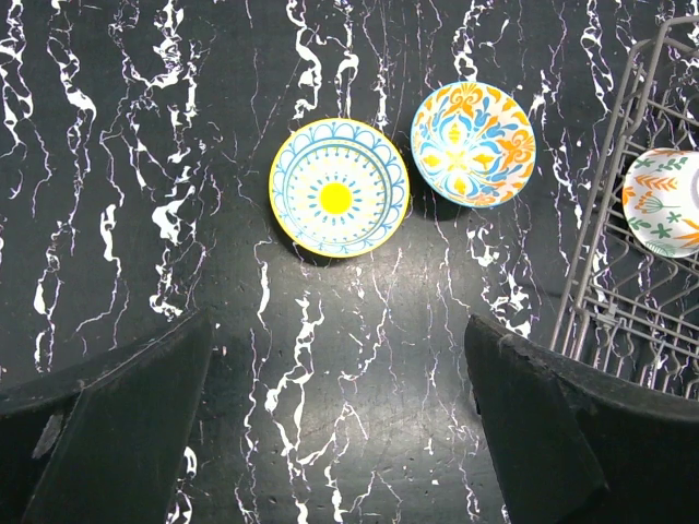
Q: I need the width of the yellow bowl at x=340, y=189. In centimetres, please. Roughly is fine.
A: That'd be about 12 centimetres.
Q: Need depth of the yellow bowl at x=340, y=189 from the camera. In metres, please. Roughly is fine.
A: Roughly 0.41 metres from the viewpoint.
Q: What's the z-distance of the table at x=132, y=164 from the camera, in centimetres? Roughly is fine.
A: Looks like 40 centimetres.
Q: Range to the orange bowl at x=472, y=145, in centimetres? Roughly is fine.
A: That's 44 centimetres.
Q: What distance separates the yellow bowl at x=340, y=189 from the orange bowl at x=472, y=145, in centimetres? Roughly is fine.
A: Just about 15 centimetres.
